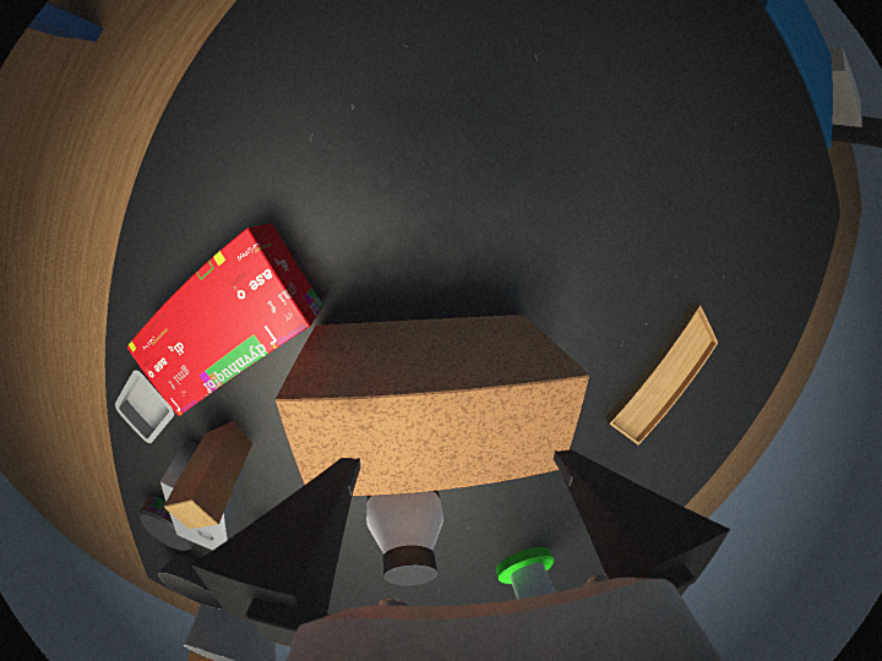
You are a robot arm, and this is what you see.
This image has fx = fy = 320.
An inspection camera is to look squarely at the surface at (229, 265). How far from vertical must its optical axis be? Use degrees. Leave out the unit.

0

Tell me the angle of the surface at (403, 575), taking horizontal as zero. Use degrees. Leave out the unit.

0

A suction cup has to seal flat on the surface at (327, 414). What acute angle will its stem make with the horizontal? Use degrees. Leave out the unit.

90

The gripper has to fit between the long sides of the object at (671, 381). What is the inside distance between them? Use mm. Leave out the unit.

72

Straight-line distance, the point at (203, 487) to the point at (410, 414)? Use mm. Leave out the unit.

171

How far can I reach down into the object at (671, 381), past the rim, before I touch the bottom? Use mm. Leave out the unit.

8

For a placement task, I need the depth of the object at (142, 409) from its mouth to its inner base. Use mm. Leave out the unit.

16

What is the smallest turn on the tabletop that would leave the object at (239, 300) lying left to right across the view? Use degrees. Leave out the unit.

27

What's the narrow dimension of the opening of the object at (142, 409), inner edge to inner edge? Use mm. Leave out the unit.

42

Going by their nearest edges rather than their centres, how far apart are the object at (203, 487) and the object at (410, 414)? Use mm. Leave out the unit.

92

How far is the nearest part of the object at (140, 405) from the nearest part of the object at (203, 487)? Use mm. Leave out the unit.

34

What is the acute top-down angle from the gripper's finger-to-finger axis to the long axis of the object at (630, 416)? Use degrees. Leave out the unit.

53

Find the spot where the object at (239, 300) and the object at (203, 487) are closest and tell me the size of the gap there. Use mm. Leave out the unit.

39

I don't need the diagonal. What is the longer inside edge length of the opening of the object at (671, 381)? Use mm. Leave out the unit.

150

